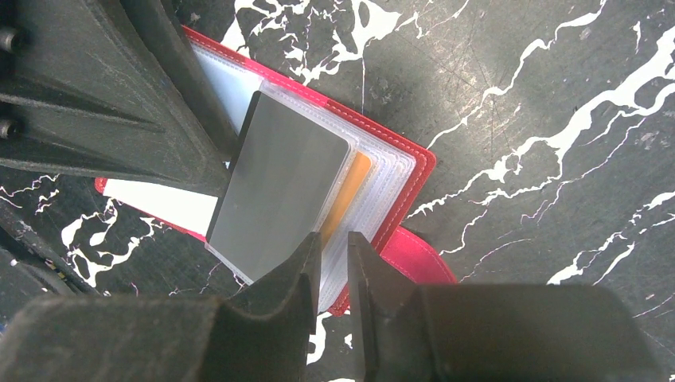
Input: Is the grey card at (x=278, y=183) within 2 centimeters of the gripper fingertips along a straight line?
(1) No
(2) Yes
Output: 1
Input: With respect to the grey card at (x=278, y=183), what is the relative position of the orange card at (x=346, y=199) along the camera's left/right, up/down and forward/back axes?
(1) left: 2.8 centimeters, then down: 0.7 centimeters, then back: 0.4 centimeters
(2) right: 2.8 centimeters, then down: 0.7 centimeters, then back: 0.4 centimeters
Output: 2
